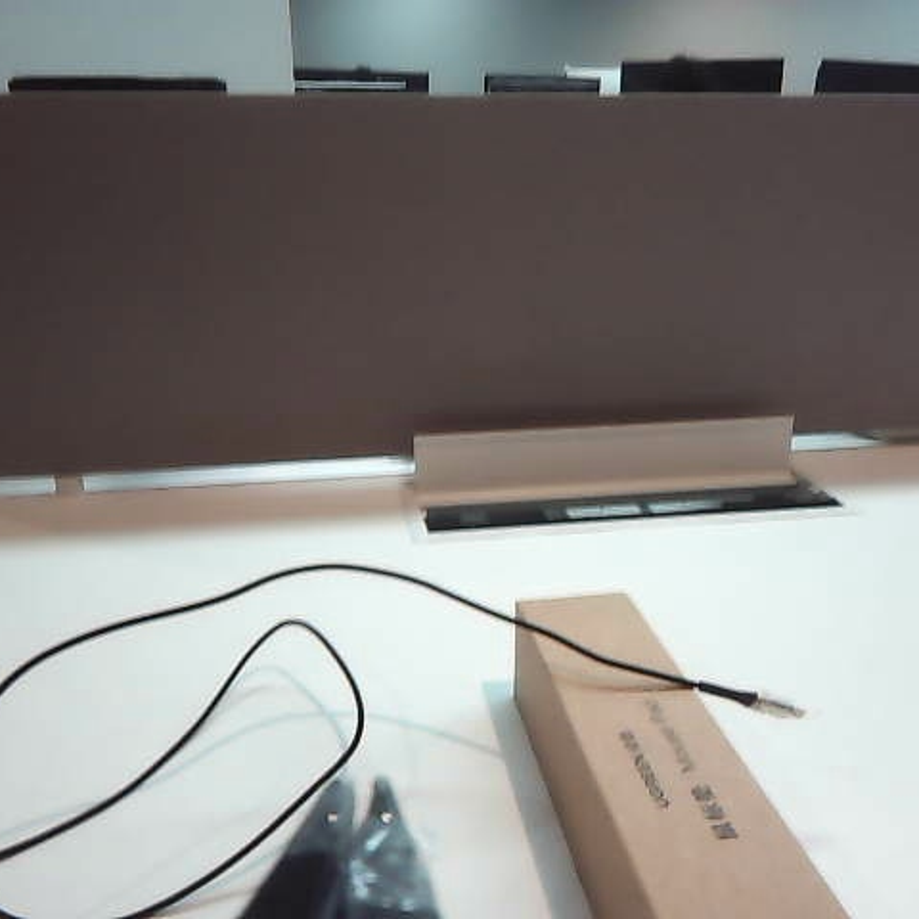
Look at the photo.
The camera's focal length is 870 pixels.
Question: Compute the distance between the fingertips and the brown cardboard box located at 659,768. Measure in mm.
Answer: 299 millimeters

